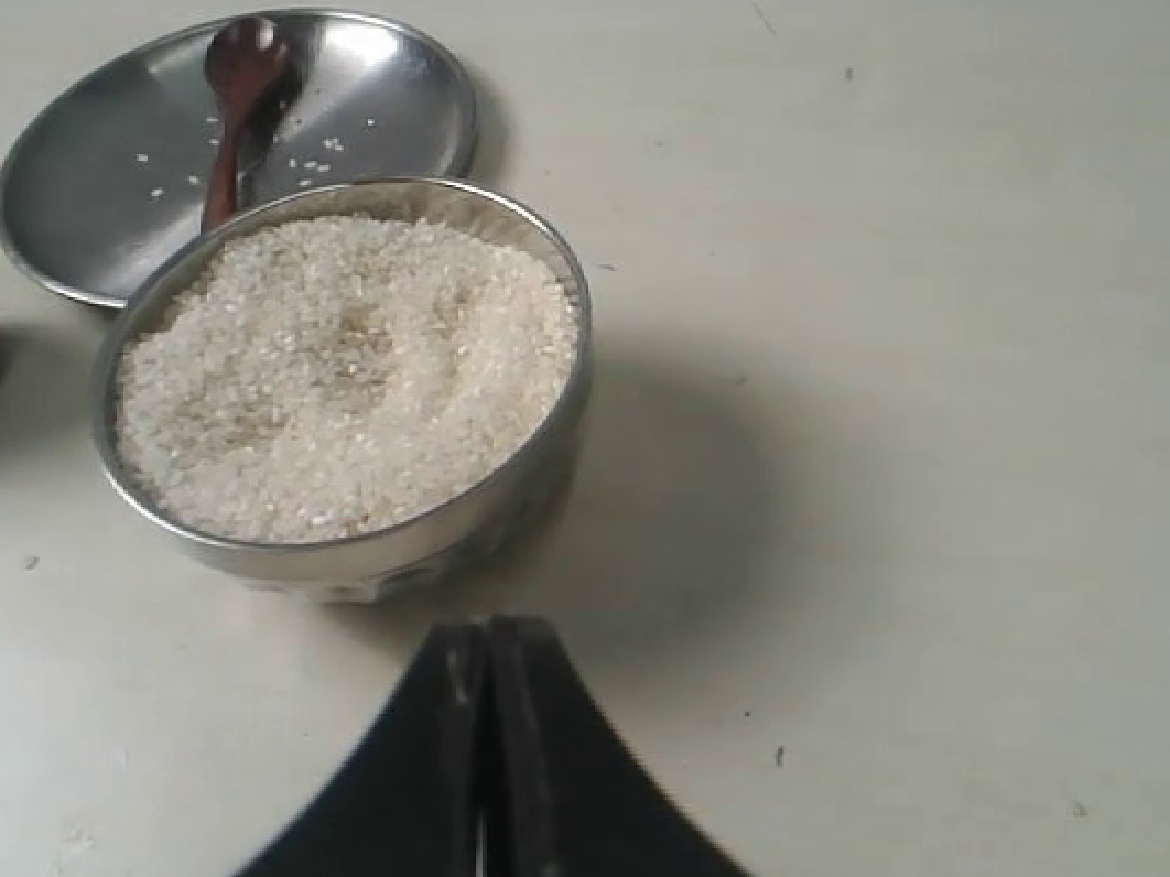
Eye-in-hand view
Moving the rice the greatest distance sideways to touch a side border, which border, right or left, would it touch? right
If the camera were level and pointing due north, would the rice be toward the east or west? west
